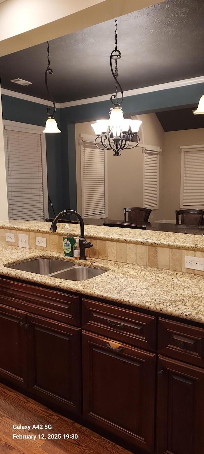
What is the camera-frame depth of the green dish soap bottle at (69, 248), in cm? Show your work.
Edge pixels: (69, 237), (67, 256)
Real size across the view: about 14.4 cm
Size in the image = sqrt((69 - 67)^2 + (256 - 237)^2) = 19 px
Focal length: about 320 px
Distance = focal length * real size / size in the image = 320 * 14.4 / 19 = 242.5 cm
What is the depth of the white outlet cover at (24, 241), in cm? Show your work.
Edge pixels: (23, 233), (23, 247)
Real size across the view: about 12.0 cm
Size in the image = 247 - 233 = 14 px
Distance = focal length * real size / size in the image = 320 * 12.0 / 14 = 274.3 cm
